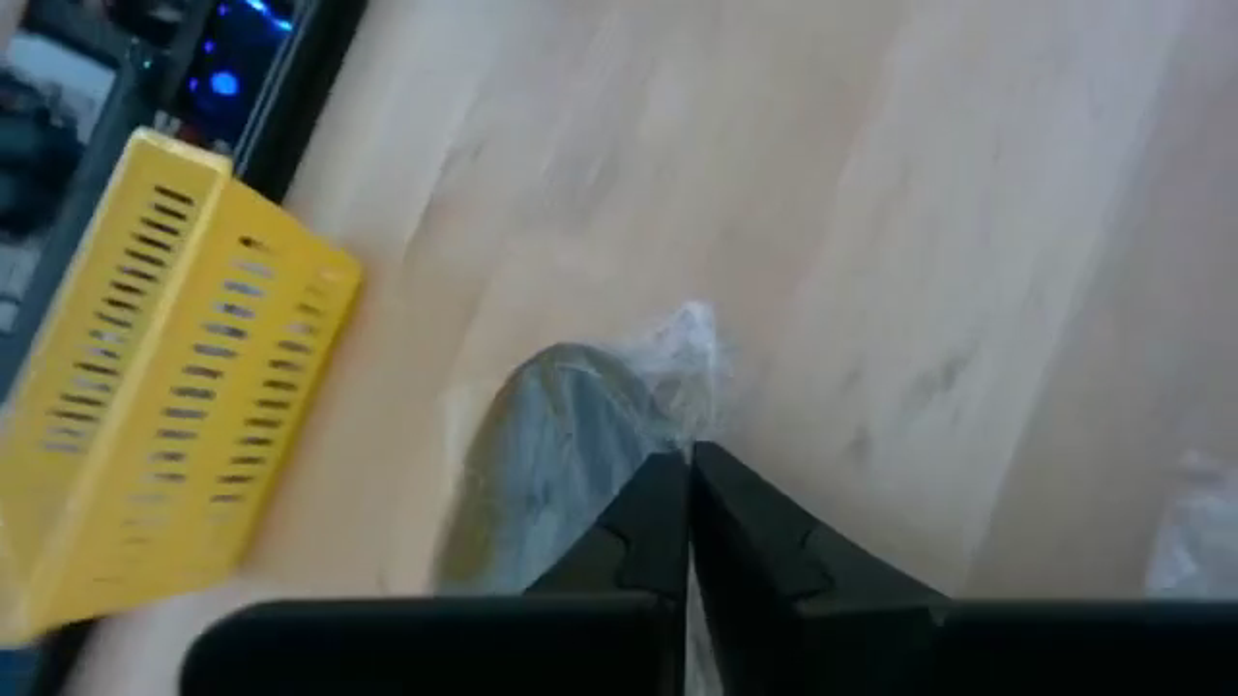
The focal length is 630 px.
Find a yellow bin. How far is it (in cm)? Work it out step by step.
Pixel: (165, 377)
Opposite edges: (60, 623), (254, 190)
Size in pixels = √((254 - 60)² + (623 - 190)²) = 474 px
True size ≈ 14.1 cm
Distance = focal length · true size / size in pixels = 630 · 14.1 / 474 = 18.7 cm
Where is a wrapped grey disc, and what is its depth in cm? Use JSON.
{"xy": [552, 445], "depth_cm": 14.9}
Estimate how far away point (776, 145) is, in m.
0.15
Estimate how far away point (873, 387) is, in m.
0.12
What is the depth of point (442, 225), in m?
0.21
